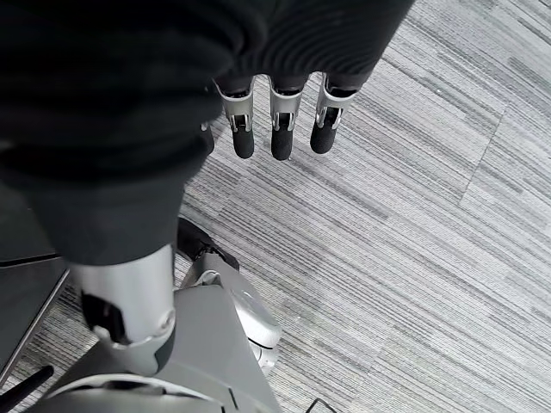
More than 1300 millimeters between the camera and the spot at x=352, y=145?
a) No
b) Yes
a

What's the range from the camera to the spot at x=532, y=369?
a) 1351 millimeters
b) 2959 millimeters
c) 282 millimeters
d) 617 millimeters
d

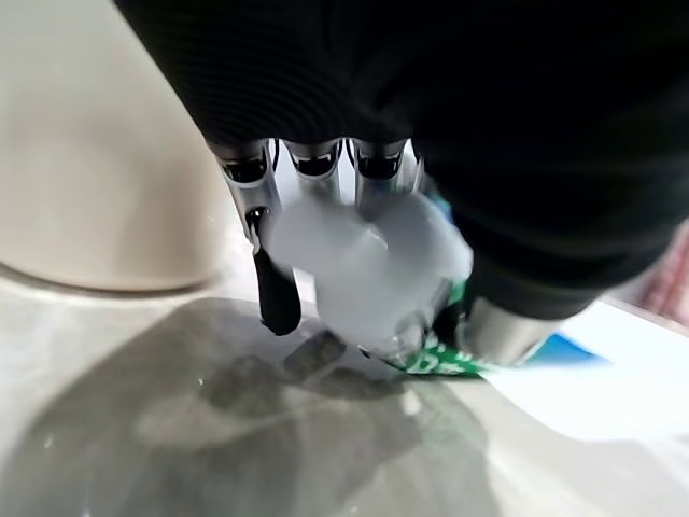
More than 260 millimeters between the camera and the spot at x=518, y=456?
a) Yes
b) No
b

What's the range from the camera to the spot at x=464, y=290?
a) 97 millimeters
b) 51 millimeters
a

